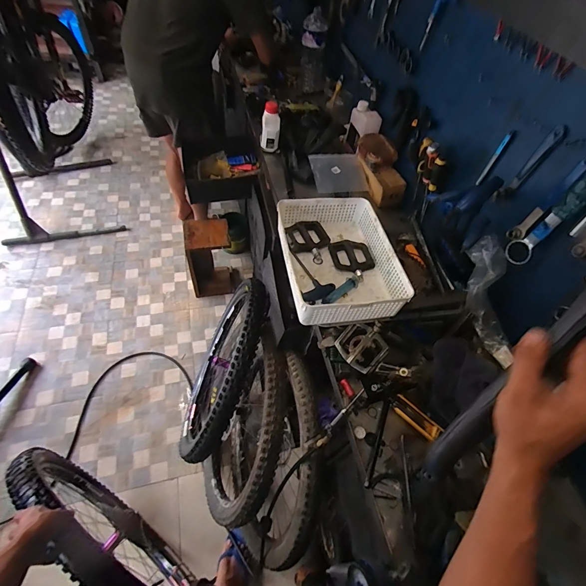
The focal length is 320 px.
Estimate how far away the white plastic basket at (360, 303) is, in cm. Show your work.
Edges: (288, 282), (410, 282)
Physical size ~ 29.1 cm
Size in the image = 410 - 288 = 122 px
Depth = focal length * physical size / size in the image = 320 * 29.1 / 122 = 76.3 cm
